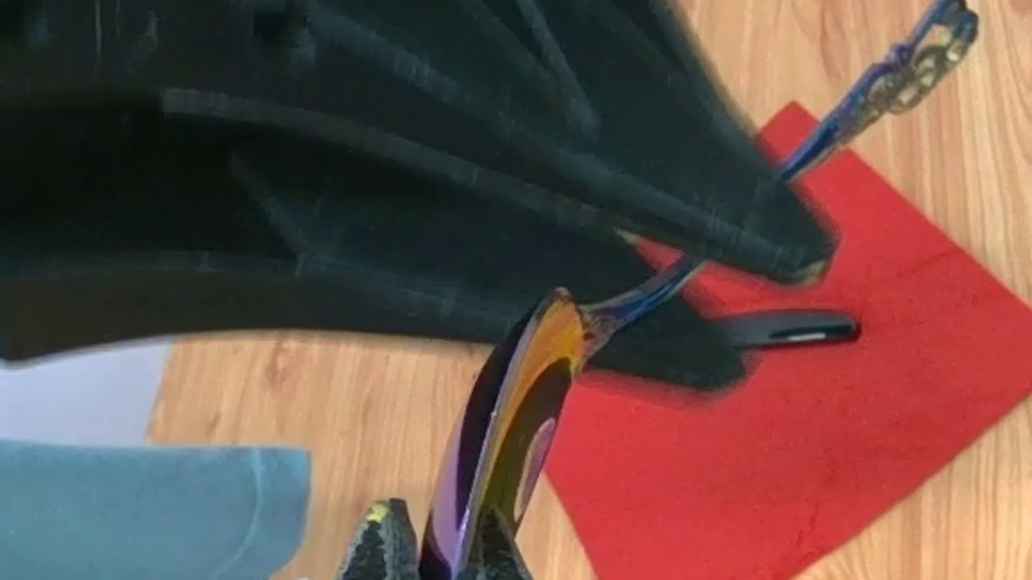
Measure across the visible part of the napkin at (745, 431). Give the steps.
True span: about 20.0 cm
Edge pixels: (591, 561), (963, 249)
Span in pixels = sqrt((963 - 591)^2 + (561 - 249)^2) = 486 px
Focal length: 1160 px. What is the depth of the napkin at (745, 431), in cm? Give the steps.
Depth = focal length * true span / span in pixels = 1160 * 20.0 / 486 = 47.7 cm
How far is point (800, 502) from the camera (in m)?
0.458
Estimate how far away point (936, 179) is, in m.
0.475
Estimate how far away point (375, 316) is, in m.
0.185
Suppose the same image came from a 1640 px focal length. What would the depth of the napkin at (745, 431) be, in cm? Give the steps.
Depth = focal length * true span / span in pixels = 1640 * 20.0 / 486 = 67.5 cm
